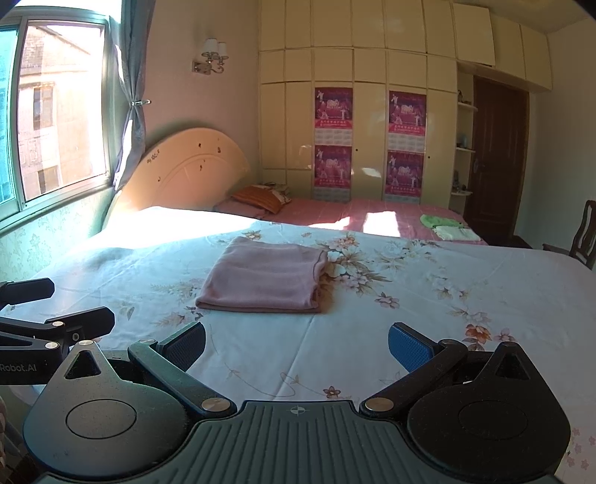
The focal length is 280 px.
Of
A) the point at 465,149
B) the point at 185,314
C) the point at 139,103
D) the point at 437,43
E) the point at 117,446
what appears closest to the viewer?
the point at 117,446

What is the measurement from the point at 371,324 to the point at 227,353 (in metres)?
0.25

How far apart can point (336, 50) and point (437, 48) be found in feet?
3.38

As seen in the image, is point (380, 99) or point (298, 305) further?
point (380, 99)

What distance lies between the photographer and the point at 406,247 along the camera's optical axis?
767 millimetres

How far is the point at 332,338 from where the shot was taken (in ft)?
1.47

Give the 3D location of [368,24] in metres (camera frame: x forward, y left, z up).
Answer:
(1.943, -0.681, 2.289)

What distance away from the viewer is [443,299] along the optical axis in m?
0.53

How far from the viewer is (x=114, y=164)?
1136 millimetres

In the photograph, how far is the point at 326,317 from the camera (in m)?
0.50

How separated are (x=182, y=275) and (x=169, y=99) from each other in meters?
1.38

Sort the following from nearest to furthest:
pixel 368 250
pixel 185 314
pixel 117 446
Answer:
pixel 117 446, pixel 185 314, pixel 368 250

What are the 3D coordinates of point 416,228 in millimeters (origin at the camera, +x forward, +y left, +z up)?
(1619, -734, 186)

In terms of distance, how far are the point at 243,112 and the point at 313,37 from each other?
3.583 ft

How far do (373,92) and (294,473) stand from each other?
2.88 metres

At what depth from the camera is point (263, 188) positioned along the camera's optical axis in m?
2.23

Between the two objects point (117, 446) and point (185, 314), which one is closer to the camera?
point (117, 446)

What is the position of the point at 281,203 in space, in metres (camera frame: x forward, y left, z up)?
(2.211, 0.142, 0.443)

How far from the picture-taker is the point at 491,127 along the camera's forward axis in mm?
2427

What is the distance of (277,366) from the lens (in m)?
0.39

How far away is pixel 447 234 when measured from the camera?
1510 mm

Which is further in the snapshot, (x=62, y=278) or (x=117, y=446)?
(x=62, y=278)

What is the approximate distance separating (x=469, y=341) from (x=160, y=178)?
5.205ft
